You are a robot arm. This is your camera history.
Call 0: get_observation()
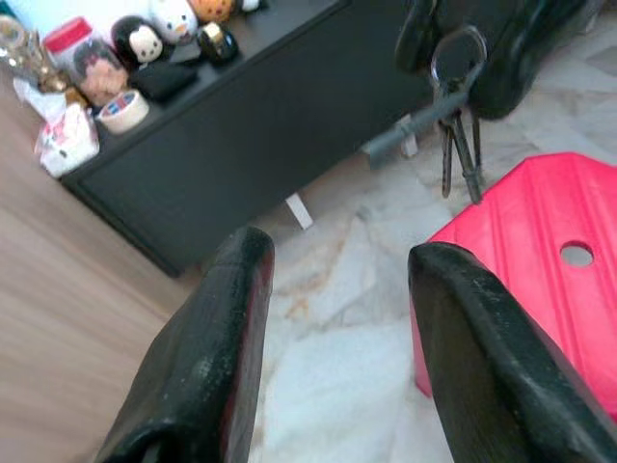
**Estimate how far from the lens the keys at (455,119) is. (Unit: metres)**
about 0.159 m

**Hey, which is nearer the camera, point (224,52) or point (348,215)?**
point (224,52)

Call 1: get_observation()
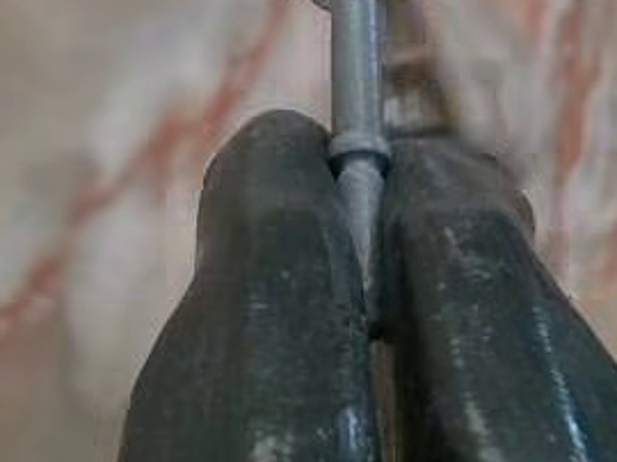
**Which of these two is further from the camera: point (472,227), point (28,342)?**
point (28,342)

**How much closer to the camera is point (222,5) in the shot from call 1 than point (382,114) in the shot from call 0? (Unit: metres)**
0.759 m

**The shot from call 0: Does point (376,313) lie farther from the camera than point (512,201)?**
yes

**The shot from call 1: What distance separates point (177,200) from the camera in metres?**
about 0.230 m

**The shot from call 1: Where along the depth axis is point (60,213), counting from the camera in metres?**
about 0.203 m

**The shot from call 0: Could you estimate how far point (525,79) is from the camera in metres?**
about 0.128 m

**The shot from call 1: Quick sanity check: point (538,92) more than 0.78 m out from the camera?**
no

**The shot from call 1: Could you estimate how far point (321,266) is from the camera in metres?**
about 0.068 m

